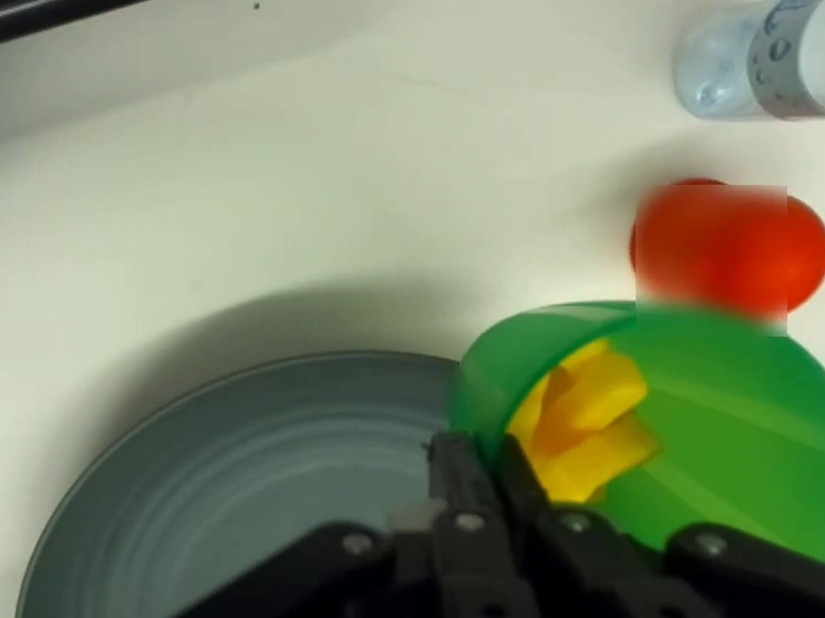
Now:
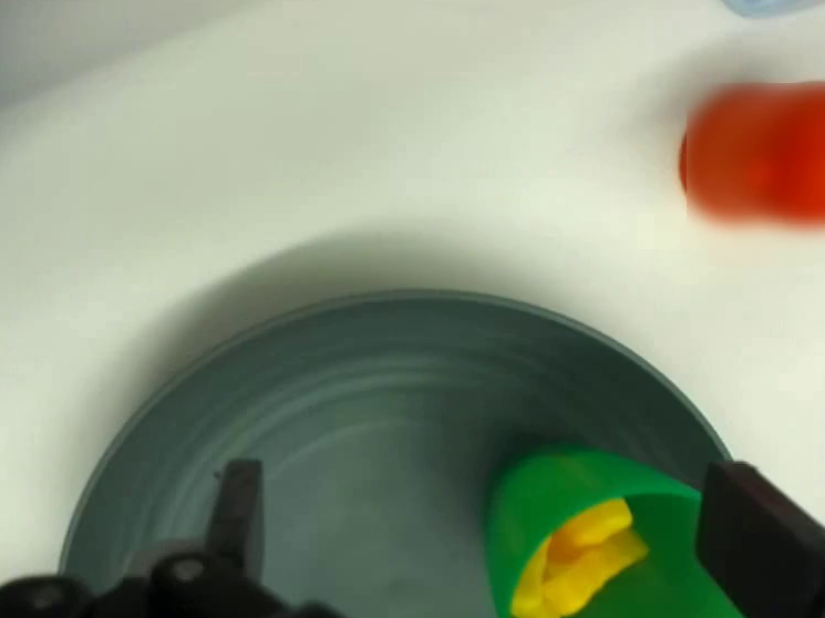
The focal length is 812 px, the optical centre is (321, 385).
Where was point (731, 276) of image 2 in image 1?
hidden
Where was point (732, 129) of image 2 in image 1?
[680, 225]
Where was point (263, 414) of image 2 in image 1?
[228, 453]
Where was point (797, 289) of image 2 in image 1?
hidden
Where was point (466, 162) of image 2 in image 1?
[436, 230]
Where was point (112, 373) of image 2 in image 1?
[84, 404]
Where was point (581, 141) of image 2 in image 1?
[544, 219]
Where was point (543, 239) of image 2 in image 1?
[502, 306]
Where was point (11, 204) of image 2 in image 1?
out of view
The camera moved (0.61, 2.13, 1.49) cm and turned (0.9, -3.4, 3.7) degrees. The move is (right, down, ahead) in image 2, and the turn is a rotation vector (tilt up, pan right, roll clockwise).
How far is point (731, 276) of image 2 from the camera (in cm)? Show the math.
Match in image 1: hidden, so can't triangulate
Depth by eye ≈ 29.1 cm
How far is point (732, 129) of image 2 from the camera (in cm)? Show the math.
Match in image 1: (680, 225)
Lens distortion: small
Corrected for the turn = (680, 225) rotated by (-0.9, 3.4, -3.7) degrees = (727, 209)
Parallax in y = 209 − 129 = 80 px
Pixels from centre = 209 − 385 = -176 px
Depth = (focal length × move down − pixels from centre × move ahead) / parallax = (812 × 2.13 − (-176) × 1.49) / 80 = (1729.56 − (-262.24)) / 80 = 1991.8 / 80 = 24.9 cm
